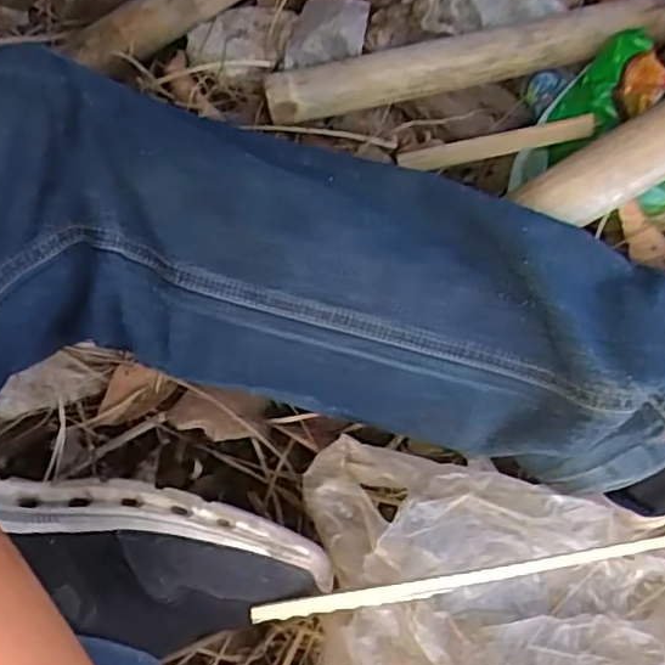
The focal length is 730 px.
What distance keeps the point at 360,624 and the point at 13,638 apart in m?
0.191

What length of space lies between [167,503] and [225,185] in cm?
16.5

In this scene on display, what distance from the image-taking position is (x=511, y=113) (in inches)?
24.29

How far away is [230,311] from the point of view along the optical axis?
14.98 inches

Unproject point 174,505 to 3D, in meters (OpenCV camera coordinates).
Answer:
(-0.078, 0.086, 0.362)

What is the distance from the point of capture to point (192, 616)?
35.4 centimetres

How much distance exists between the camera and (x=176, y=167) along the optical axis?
380 millimetres

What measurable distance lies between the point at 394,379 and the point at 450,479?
6.4 cm

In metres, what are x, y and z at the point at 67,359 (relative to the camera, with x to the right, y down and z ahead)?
(-0.168, 0.017, 0.465)

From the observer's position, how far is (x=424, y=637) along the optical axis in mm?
354

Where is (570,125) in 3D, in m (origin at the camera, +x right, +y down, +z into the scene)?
(0.186, -0.161, 0.573)

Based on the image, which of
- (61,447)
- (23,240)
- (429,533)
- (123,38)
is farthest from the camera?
(123,38)

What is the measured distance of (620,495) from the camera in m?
0.419

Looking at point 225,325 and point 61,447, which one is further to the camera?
point 61,447

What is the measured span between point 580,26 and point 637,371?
1.162 feet

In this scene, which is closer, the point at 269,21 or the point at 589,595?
the point at 589,595

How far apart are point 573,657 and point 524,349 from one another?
0.158 metres

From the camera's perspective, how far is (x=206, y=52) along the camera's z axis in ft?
1.993

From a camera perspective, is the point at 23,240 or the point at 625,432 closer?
the point at 23,240

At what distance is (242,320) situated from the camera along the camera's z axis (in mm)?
382

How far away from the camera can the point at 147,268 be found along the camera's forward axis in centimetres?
37.2

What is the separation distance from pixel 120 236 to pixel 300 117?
0.819ft

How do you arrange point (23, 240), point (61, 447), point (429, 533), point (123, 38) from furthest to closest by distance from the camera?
point (123, 38) > point (61, 447) > point (429, 533) > point (23, 240)
